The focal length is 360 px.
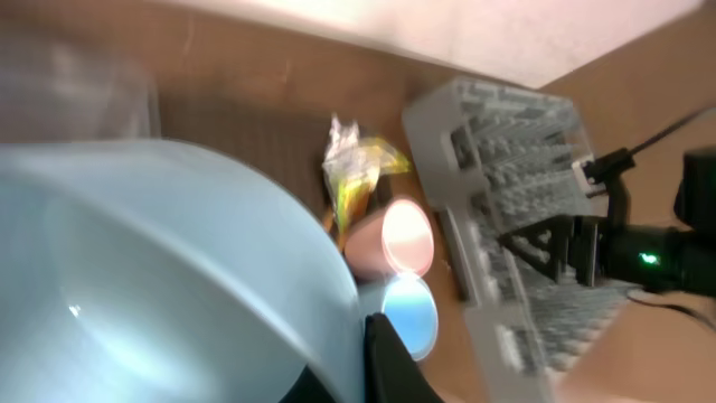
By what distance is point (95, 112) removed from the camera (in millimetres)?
312

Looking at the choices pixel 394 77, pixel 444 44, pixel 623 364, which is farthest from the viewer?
pixel 623 364

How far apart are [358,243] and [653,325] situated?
0.835 metres

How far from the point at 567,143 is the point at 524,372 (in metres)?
0.580

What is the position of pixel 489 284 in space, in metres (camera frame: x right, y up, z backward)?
(0.178, -0.114, -0.502)

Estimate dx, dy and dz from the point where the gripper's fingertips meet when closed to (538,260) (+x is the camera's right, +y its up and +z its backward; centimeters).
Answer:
(18.5, -2.6, -27.9)

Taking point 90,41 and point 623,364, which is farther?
point 623,364

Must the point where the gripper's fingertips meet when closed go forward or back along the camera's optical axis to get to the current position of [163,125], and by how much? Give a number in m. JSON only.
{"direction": "forward", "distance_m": 0.249}

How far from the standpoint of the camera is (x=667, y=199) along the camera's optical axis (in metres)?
0.792

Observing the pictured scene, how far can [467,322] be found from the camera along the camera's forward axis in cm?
53.2

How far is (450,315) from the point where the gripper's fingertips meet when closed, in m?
0.468

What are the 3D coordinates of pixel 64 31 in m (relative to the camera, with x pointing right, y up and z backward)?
(-0.259, 0.149, -0.314)

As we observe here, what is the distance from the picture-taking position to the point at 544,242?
38.0cm

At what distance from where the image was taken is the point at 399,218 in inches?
15.48

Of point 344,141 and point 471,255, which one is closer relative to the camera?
point 344,141

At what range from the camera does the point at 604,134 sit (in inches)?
34.35

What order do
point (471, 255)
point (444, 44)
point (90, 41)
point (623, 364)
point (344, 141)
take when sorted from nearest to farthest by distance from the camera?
point (90, 41) → point (344, 141) → point (471, 255) → point (444, 44) → point (623, 364)

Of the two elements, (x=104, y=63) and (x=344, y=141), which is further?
(x=344, y=141)

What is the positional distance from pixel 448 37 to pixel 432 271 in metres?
0.398

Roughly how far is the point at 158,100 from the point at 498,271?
1.493 ft

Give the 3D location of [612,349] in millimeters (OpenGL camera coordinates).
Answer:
(598, -350, -854)

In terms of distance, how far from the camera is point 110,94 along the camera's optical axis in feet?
1.058

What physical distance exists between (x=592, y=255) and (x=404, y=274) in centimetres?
17.4

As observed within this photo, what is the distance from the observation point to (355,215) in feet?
1.431

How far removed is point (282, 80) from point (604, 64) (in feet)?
2.663

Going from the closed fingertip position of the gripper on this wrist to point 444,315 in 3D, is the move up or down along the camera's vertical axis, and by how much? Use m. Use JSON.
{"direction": "down", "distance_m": 0.127}

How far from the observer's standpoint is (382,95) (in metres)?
0.564
